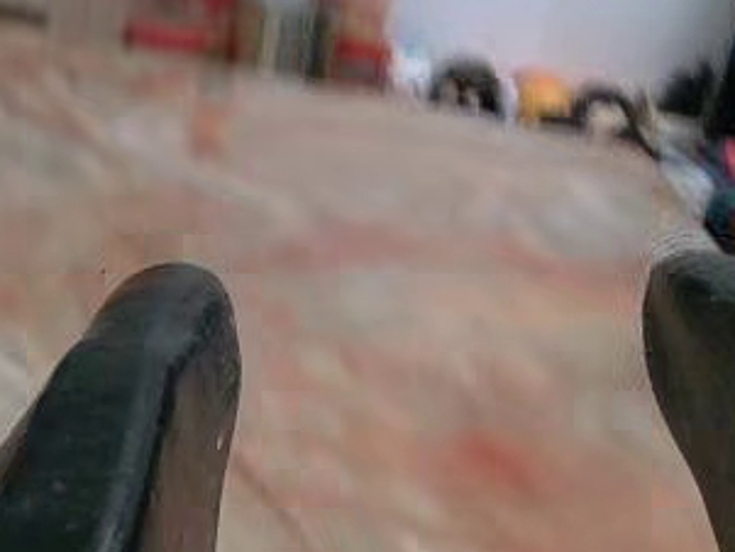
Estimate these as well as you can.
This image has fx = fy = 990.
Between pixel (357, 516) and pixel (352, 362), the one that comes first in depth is pixel (357, 516).
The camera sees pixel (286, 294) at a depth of fifty-three centimetres.
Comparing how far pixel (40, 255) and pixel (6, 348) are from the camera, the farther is pixel (40, 255).
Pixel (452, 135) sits one hundred five centimetres from the camera.
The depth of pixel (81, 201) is sixty-one centimetres.
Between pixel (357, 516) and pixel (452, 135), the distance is seventy-three centimetres.
